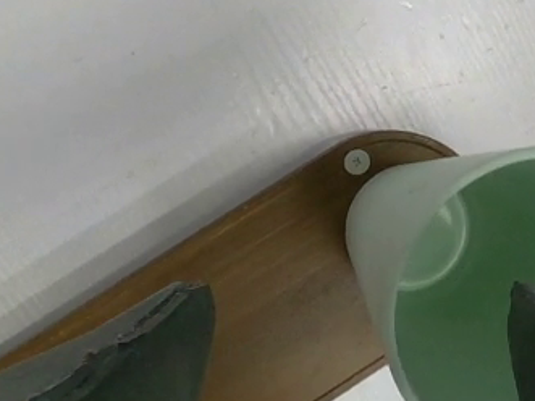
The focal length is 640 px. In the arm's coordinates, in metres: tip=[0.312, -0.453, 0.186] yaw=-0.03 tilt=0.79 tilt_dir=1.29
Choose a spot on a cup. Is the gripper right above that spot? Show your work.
Cup: at (445, 232)
Where the gripper would land: (284, 228)
Offset right in the picture ≈ 0.075 m
Offset up in the picture ≈ -0.004 m
Picture right, in the arm's axes = (cos(yaw), sin(yaw)) = (cos(-0.03), sin(-0.03)) = (1.000, -0.030)
Picture up, in the arm's axes = (-sin(yaw), cos(yaw)) = (0.030, 1.000)
Move = offset right * picture right + offset up * picture up = 0.075 * (1.000, -0.030) + (-0.004) * (0.030, 1.000) = (0.075, -0.006) m
Goal = tip + move = (0.312, -0.453) + (0.075, -0.006) = (0.387, -0.459) m
Length of the move = sqrt(0.075^2 + (-0.006)^2) = 0.075 m
Lined up (within 0.02 m)? 0.075 >= 0.02, so no
